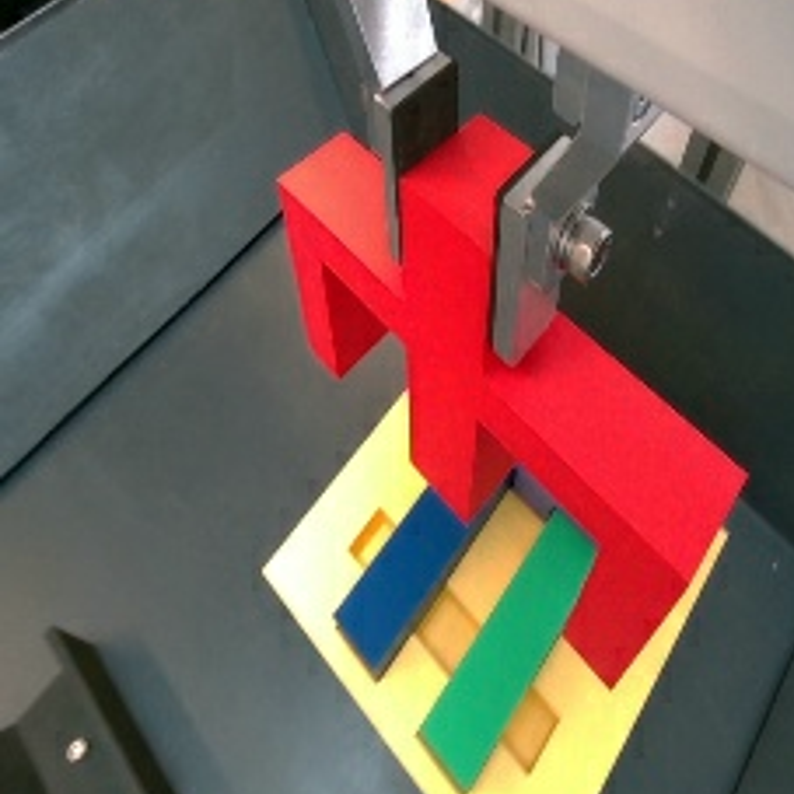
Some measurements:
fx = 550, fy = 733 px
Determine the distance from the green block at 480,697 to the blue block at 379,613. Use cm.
approx. 7.1 cm
